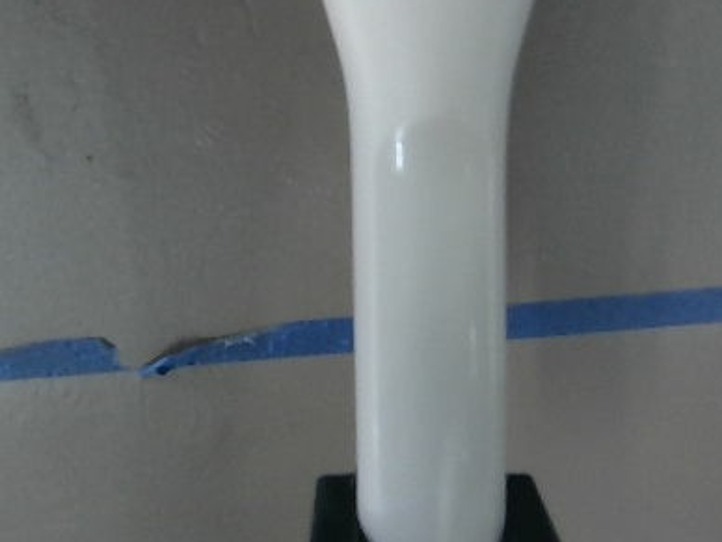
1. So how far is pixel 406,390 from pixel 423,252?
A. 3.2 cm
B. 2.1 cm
B
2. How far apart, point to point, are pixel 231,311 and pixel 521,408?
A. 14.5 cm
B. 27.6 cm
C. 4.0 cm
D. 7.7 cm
D
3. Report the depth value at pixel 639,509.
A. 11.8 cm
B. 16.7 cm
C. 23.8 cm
C
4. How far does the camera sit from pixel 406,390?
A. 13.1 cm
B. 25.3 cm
A
